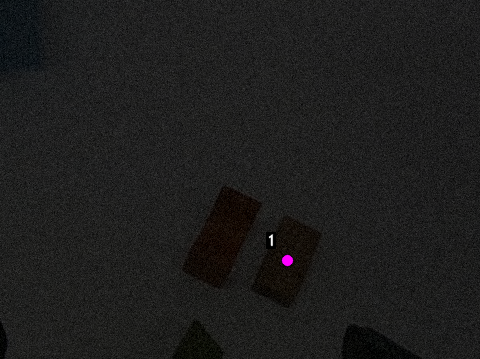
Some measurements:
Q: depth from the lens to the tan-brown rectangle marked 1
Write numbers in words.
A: Forty-three centimetres.
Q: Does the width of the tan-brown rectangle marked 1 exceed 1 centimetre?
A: Yep.
